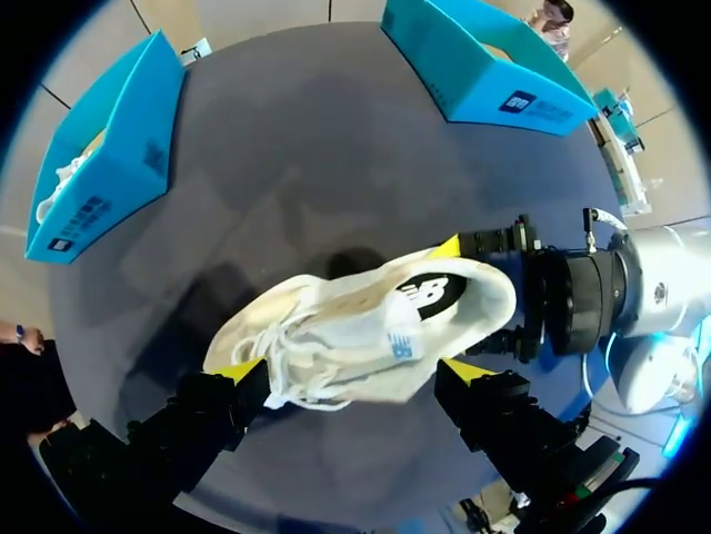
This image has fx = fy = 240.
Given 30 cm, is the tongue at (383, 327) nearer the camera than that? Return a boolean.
true

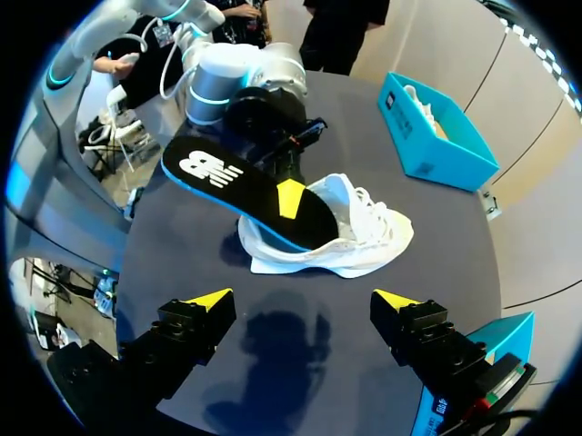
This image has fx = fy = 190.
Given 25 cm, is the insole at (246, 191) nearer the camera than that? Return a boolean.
true

